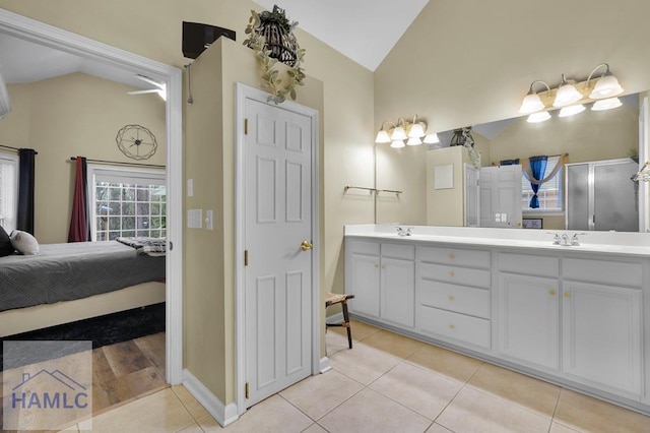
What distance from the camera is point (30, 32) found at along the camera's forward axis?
152 centimetres

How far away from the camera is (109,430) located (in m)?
1.59

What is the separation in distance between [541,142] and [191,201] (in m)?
2.85

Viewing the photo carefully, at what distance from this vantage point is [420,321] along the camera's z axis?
2.66 meters

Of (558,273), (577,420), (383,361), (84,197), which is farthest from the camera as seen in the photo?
(84,197)

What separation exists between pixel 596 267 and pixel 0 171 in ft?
21.1

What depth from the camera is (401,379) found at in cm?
209

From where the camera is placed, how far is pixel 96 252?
3086 millimetres

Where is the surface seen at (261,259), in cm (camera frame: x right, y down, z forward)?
(-40, 27, 185)

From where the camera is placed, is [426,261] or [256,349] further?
[426,261]

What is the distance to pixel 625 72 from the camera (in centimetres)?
213

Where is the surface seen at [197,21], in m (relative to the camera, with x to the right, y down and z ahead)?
(-0.93, -1.41, 2.13)

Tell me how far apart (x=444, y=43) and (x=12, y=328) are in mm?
4774

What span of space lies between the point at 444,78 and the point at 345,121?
1106mm

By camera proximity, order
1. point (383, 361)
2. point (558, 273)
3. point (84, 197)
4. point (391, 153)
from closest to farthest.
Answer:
point (558, 273), point (383, 361), point (391, 153), point (84, 197)

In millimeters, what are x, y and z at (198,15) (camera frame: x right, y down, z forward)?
(-923, -1464, 2135)

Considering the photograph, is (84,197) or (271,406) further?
(84,197)

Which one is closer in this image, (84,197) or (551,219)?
(551,219)

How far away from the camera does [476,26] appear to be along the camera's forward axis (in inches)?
111

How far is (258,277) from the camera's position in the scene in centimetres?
183

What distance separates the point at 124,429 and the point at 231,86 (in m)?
2.00

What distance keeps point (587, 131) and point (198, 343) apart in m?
3.28

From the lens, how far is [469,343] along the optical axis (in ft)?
7.79
